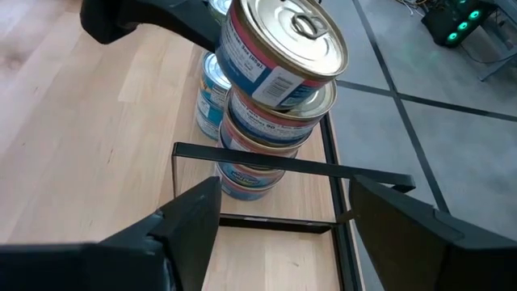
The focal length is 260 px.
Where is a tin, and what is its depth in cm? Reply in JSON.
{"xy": [283, 52], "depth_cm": 15.4}
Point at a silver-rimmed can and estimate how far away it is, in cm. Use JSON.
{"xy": [216, 11], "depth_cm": 20.4}
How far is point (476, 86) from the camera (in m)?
2.533
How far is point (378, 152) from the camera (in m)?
1.710
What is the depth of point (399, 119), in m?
1.955
